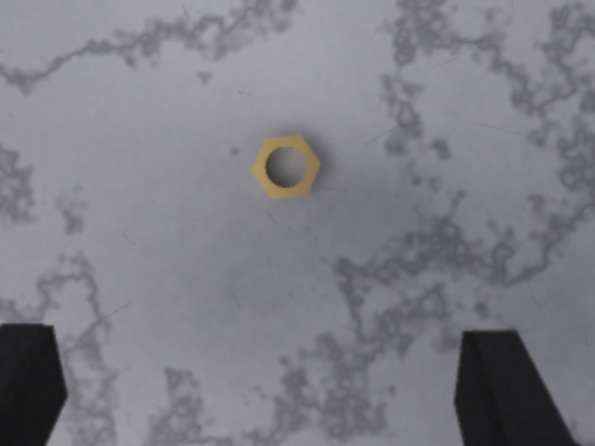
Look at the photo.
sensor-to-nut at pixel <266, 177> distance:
0.173 m
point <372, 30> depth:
0.177 m
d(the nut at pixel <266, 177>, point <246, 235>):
0.019 m
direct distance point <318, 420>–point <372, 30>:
0.107 m
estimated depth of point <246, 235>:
0.183 m
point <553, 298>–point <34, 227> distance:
0.143 m
